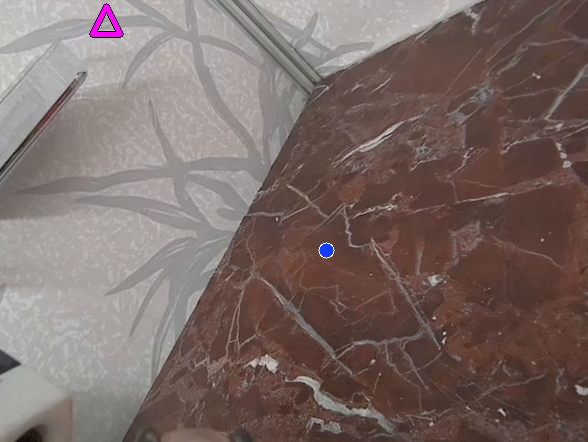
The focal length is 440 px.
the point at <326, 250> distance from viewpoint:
52.0 cm
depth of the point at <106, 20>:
65.4 cm
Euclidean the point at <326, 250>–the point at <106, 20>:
48.9 cm
